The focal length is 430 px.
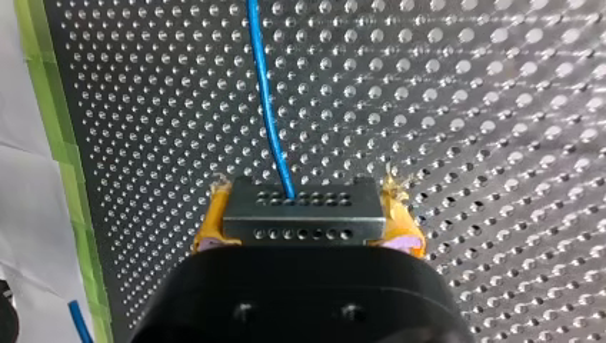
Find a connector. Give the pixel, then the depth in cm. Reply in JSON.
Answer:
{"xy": [300, 227], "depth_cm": 11.4}

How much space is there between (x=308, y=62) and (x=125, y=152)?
240 millimetres

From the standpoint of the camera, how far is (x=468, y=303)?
34.4cm

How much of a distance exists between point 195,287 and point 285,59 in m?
0.283

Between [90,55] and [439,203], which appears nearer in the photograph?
[439,203]

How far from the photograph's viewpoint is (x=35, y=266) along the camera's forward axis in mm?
625

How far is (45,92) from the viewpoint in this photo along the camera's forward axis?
0.476 meters

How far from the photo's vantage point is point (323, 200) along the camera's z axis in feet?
0.395

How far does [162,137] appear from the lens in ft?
1.398

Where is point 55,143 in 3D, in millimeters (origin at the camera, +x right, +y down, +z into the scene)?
(-288, -39, 501)

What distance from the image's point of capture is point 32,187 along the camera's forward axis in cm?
55.5

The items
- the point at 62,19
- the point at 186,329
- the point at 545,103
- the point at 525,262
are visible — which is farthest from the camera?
the point at 62,19

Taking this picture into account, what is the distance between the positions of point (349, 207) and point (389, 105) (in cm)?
21.4

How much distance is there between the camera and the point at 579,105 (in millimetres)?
264

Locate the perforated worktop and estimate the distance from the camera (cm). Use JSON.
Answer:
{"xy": [463, 107], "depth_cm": 29.4}

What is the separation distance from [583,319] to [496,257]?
2.86 inches

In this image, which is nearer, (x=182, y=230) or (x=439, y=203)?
(x=439, y=203)

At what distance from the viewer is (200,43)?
0.366 meters

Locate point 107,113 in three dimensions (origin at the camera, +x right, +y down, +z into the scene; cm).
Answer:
(-20.0, -6.5, 44.4)
